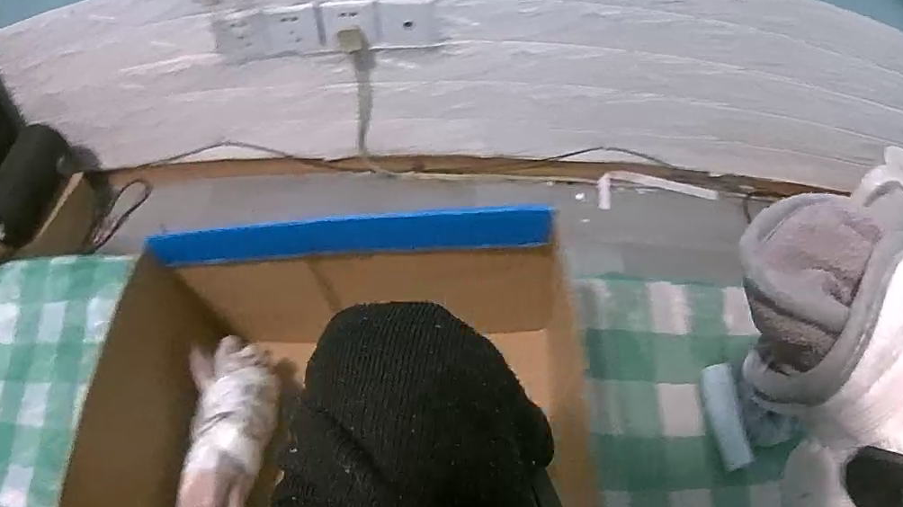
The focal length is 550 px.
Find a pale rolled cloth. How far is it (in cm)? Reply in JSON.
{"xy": [229, 433], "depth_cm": 28.0}
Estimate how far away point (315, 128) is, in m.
0.881
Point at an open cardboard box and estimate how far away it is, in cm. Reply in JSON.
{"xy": [346, 262], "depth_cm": 28.5}
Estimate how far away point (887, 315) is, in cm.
9.1
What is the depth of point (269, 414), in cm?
29.9
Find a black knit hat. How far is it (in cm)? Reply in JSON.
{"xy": [407, 460], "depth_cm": 8.3}
